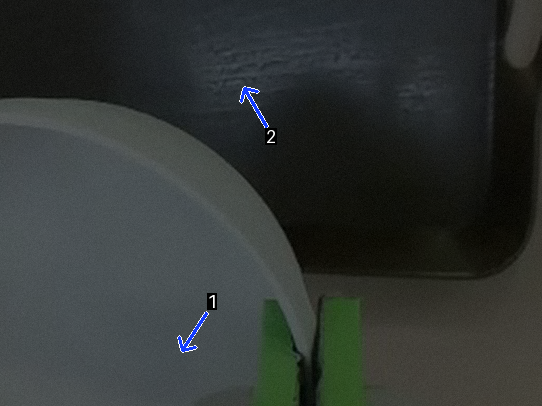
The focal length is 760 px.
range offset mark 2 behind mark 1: 20.6 cm
